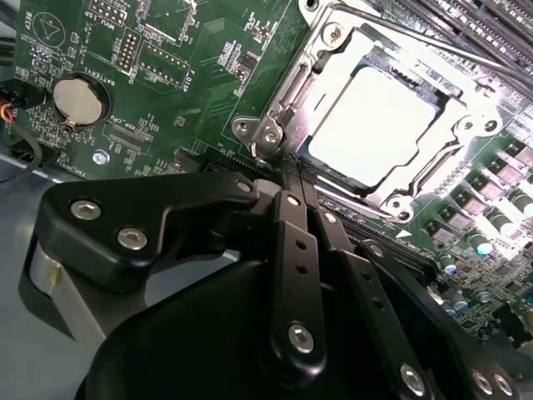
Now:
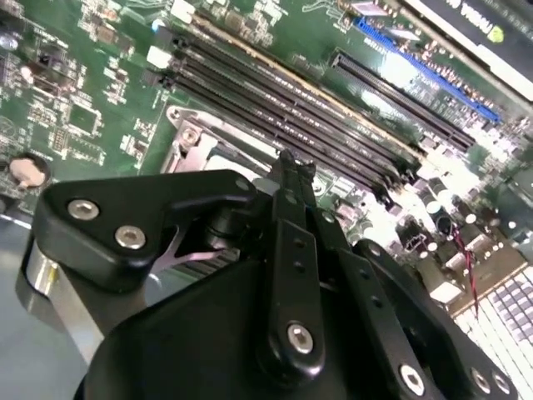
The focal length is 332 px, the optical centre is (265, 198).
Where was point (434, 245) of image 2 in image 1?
out of view
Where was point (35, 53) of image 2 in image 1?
out of view
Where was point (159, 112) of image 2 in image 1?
[287, 0]
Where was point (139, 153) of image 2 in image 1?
[244, 72]
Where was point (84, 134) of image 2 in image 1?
[167, 40]
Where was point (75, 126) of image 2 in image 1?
[155, 26]
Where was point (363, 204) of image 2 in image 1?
out of view
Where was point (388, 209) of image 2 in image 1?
out of view
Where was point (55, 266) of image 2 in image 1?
on the gripper
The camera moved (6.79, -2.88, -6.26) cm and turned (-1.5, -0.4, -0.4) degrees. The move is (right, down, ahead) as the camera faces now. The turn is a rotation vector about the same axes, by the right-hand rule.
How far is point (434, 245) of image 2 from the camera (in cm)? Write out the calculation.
In image 1: out of view, so can't triangulate
Depth by eye ≈ 21.1 cm
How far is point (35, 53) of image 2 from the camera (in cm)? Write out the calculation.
In image 1: out of view, so can't triangulate
Depth by eye ≈ 16.8 cm
